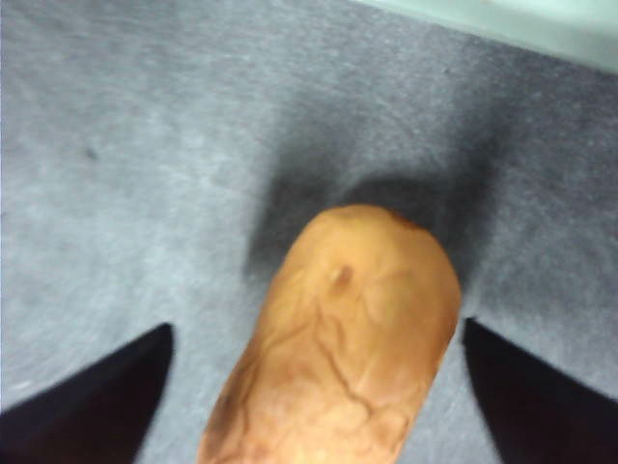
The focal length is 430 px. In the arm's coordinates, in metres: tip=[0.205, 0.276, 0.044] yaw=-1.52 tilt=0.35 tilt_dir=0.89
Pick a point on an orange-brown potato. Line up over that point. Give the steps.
Orange-brown potato: pixel (326, 387)
Where the gripper would land: (320, 335)
Error right in the picture ≈ 0.008 m
Error up in the picture ≈ 0.000 m
Picture right, in the arm's axes = (cos(yaw), sin(yaw)) = (cos(-1.52), sin(-1.52)) = (0.051, -0.999)
Picture up, in the arm's axes = (-sin(yaw), cos(yaw)) = (0.999, 0.051)
Move = error right × picture right + error up × picture up = 0.008 × (0.051, -0.999) + 0.000 × (0.999, 0.051) = (0.000, -0.008) m
Goal = tip + move = (0.205, 0.276) + (0.000, -0.008) = (0.205, 0.268) m
Length of the move = √(0.000² + (-0.008)²) = 0.008 m
Lined up already (within 0.02 m)? 0.008 < 0.02, so yes
